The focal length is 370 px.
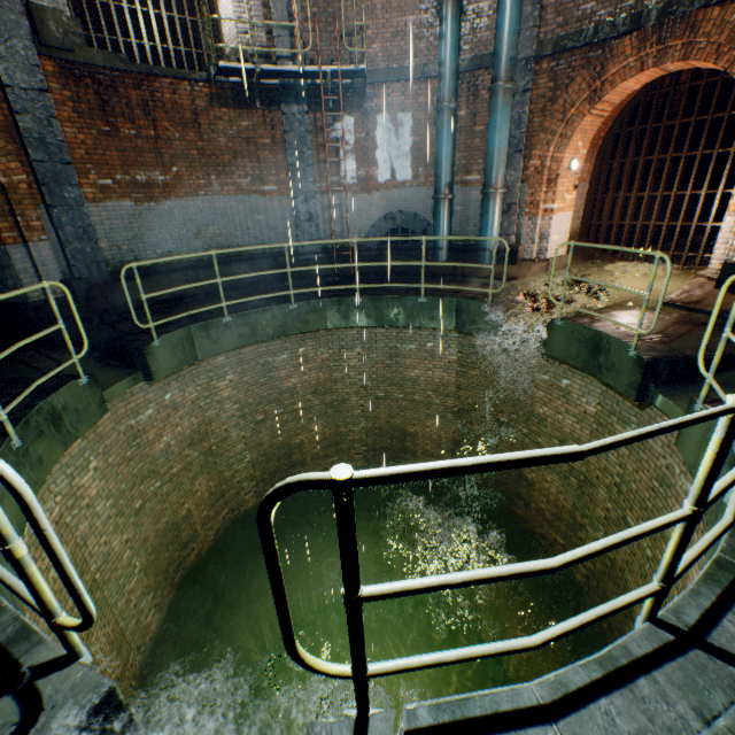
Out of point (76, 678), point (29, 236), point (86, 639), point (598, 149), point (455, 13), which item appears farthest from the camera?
point (598, 149)

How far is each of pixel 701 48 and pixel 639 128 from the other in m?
3.39

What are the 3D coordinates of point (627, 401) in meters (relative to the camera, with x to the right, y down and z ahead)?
(3.91, 0.51, 5.53)

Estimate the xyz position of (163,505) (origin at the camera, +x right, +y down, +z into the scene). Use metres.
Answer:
(-3.88, 2.64, 7.00)

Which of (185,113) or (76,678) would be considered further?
(185,113)

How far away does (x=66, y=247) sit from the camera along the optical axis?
760cm

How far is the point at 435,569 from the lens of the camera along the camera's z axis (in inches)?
457

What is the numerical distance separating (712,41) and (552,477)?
815 centimetres

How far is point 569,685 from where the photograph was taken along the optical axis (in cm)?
158

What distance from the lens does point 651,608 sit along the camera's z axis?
5.77ft

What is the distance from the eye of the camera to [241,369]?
808 centimetres

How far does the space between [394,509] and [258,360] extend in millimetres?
6258

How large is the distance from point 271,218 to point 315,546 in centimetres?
974

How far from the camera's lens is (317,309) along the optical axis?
8211mm

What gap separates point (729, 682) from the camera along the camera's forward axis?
156 cm

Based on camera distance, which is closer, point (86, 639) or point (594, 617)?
point (594, 617)

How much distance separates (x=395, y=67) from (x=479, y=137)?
2738mm

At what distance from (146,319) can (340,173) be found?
650cm

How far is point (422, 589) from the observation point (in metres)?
1.26

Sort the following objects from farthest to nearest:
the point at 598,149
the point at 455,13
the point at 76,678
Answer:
1. the point at 598,149
2. the point at 455,13
3. the point at 76,678

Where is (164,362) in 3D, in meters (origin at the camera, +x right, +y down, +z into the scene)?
(-3.50, -0.09, 6.35)

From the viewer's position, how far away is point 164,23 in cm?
996
